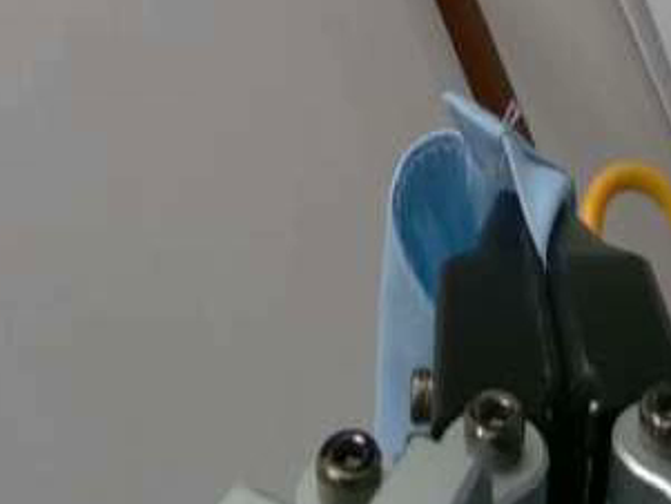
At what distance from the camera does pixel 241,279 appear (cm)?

72.3 centimetres

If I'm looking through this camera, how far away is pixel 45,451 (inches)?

24.4 inches

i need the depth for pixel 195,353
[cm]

68.8 centimetres

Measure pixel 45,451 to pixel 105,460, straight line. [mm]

45 millimetres

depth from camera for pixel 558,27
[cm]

101.9 centimetres

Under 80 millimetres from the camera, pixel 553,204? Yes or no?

No

